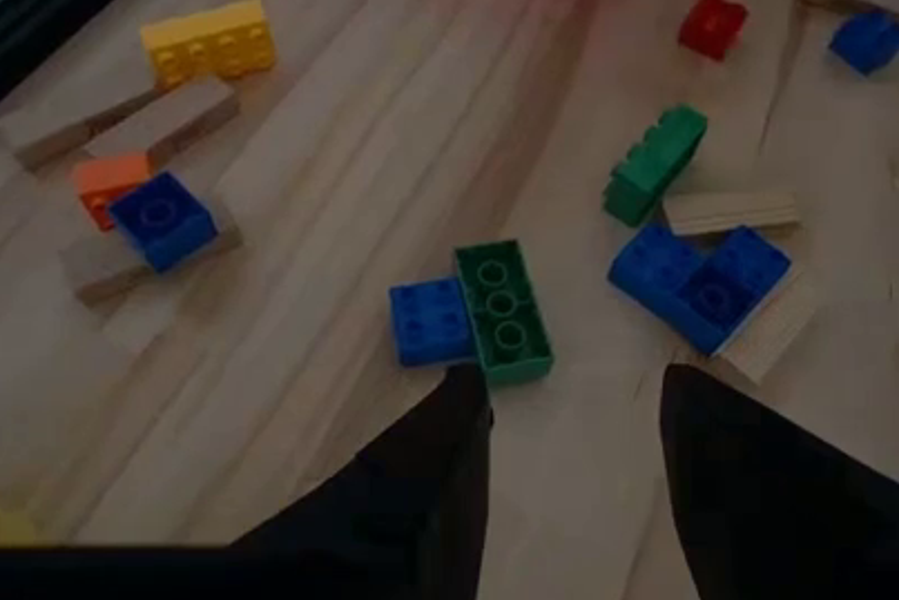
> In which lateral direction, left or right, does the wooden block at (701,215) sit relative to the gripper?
Right
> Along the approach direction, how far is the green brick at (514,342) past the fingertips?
19.7 cm
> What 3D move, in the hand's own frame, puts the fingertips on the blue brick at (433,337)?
4.6 cm left / 7.7 cm down / 19.1 cm forward
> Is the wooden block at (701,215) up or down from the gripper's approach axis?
Down
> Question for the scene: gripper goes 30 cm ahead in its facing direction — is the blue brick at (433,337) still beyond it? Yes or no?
No
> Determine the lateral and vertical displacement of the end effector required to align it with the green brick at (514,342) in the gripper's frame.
1.2 cm left / 8.1 cm down
